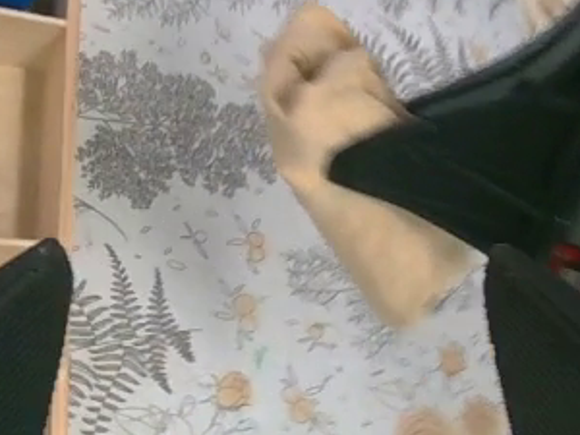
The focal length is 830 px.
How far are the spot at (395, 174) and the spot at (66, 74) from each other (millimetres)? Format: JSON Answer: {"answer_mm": 170}
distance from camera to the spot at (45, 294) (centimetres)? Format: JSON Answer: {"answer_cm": 12.7}
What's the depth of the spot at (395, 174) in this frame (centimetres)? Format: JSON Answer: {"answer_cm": 28.6}
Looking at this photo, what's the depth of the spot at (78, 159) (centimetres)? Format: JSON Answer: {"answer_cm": 41.7}
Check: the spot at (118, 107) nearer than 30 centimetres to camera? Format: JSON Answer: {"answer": false}
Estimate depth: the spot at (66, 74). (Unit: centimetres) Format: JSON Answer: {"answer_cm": 37.2}
